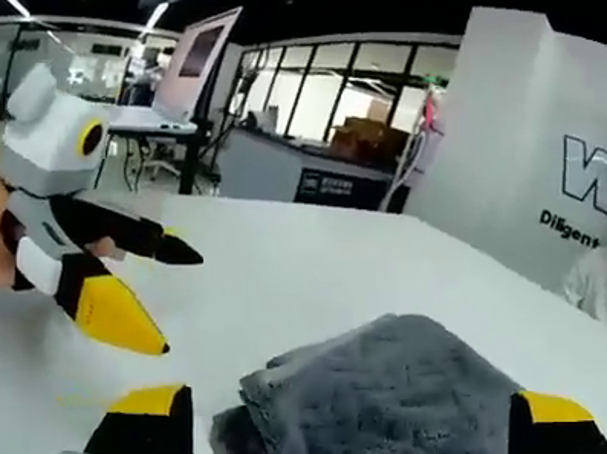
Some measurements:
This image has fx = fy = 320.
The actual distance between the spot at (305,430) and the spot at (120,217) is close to 20 centimetres.
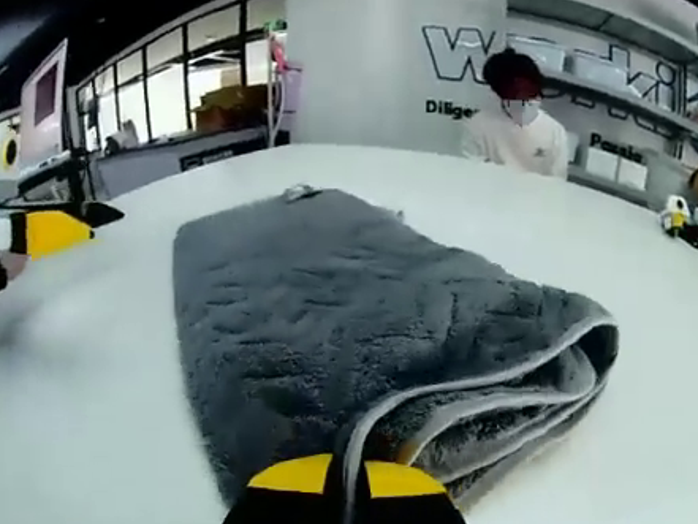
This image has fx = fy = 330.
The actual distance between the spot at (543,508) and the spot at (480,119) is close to 134 centimetres.
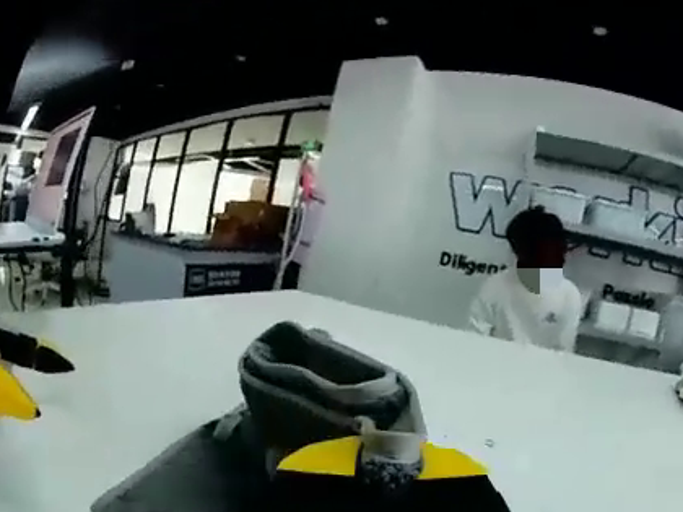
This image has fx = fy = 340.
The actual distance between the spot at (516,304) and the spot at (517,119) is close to 191 centimetres.
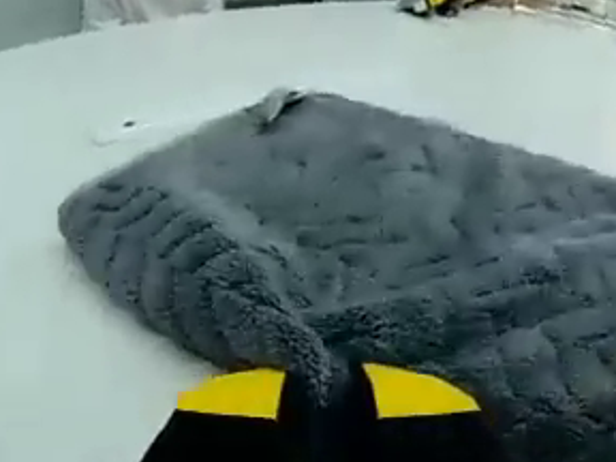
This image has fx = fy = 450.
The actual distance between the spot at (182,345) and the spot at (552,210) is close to 15 centimetres.
